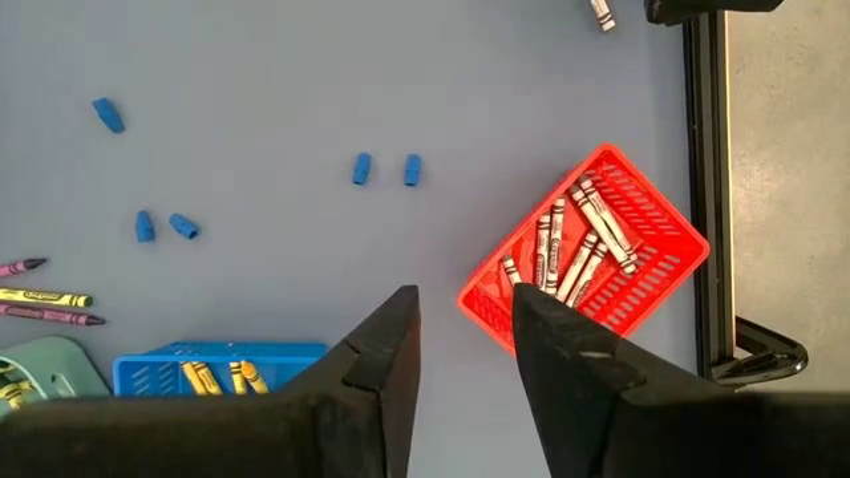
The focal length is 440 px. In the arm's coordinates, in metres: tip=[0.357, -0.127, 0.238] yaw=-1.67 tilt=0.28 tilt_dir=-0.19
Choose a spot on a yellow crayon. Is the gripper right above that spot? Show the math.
Yellow crayon: at (24, 298)
Spot straight below the gripper: (430, 233)
Error right in the picture ≈ -0.318 m
Error up in the picture ≈ -0.051 m
Picture right, in the arm's axes = (cos(yaw), sin(yaw)) = (cos(-1.67), sin(-1.67)) = (-0.099, -0.995)
Picture up, in the arm's axes = (-sin(yaw), cos(yaw)) = (0.995, -0.099)
Move = error right × picture right + error up × picture up = -0.318 × (-0.099, -0.995) + (-0.051) × (0.995, -0.099) = (-0.019, 0.321) m
Target = tip + move = (0.357, -0.127) + (-0.019, 0.321) = (0.338, 0.194) m
Distance to move = √((-0.019)² + 0.321²) = 0.322 m
Lined up (within 0.02 m)? 0.322 ≥ 0.02, so no
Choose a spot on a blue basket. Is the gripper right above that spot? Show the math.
Blue basket: at (149, 376)
Spot straight below the gripper: (430, 233)
Error right in the picture ≈ -0.212 m
Error up in the picture ≈ -0.107 m
Picture right, in the arm's axes = (cos(yaw), sin(yaw)) = (cos(-1.67), sin(-1.67)) = (-0.099, -0.995)
Picture up, in the arm's axes = (-sin(yaw), cos(yaw)) = (0.995, -0.099)
Move = error right × picture right + error up × picture up = -0.212 × (-0.099, -0.995) + (-0.107) × (0.995, -0.099) = (-0.085, 0.222) m
Target = tip + move = (0.357, -0.127) + (-0.085, 0.222) = (0.272, 0.095) m
Distance to move = √((-0.085)² + 0.222²) = 0.238 m
Lined up (within 0.02 m)? 0.238 ≥ 0.02, so no
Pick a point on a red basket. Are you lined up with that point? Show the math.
Red basket: at (624, 296)
Spot straight below the gripper: (430, 233)
Error right in the picture ≈ 0.150 m
Error up in the picture ≈ -0.046 m
Picture right, in the arm's axes = (cos(yaw), sin(yaw)) = (cos(-1.67), sin(-1.67)) = (-0.099, -0.995)
Picture up, in the arm's axes = (-sin(yaw), cos(yaw)) = (0.995, -0.099)
Move = error right × picture right + error up × picture up = 0.150 × (-0.099, -0.995) + (-0.046) × (0.995, -0.099) = (-0.061, -0.145) m
Target = tip + move = (0.357, -0.127) + (-0.061, -0.145) = (0.296, -0.272) m
Distance to move = √((-0.061)² + (-0.145)²) = 0.157 m
Lined up (within 0.02 m)? 0.157 ≥ 0.02, so no
